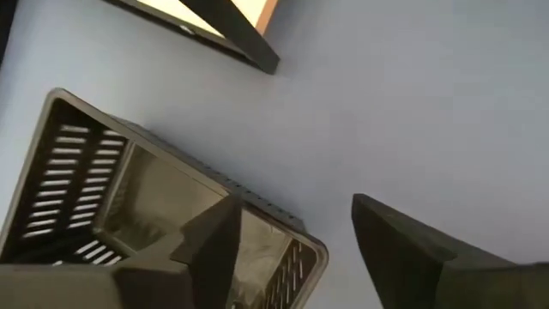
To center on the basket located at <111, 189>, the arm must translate left.
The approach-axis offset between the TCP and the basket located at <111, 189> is 7.5 cm.
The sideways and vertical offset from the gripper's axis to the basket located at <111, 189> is 12.4 cm left and 3.1 cm down.
